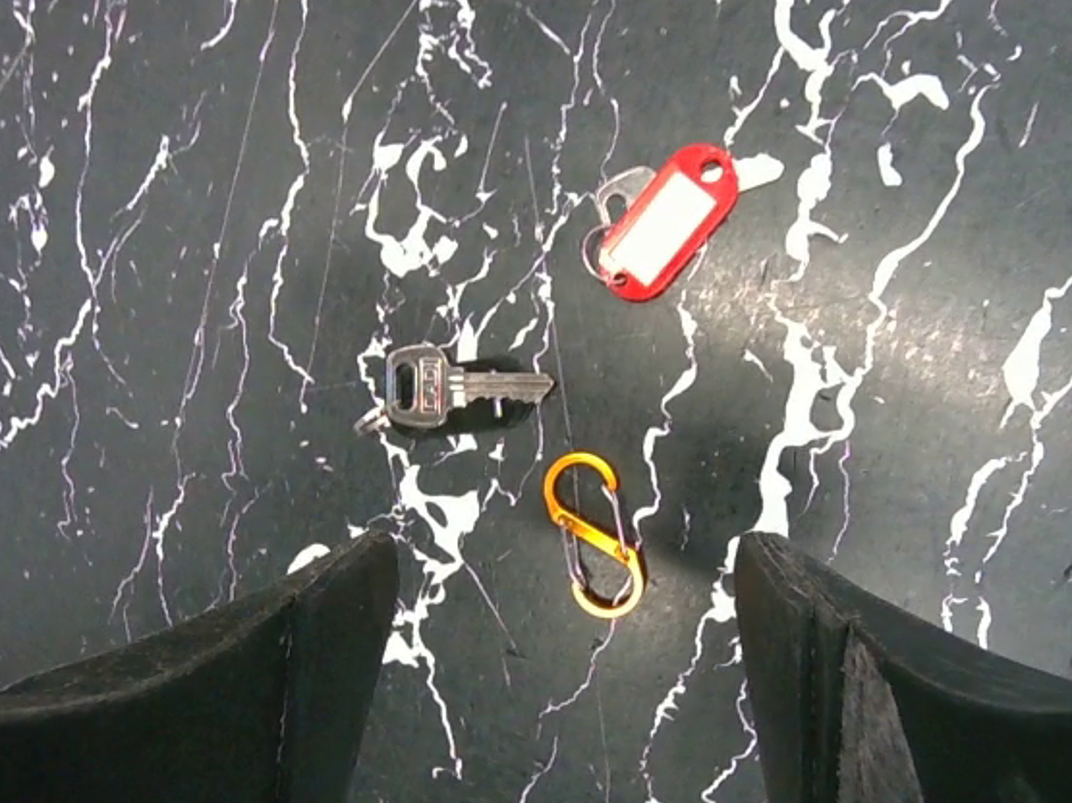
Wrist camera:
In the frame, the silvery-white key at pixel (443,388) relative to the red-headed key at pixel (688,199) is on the left.
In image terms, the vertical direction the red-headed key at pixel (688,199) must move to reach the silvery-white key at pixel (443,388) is down.
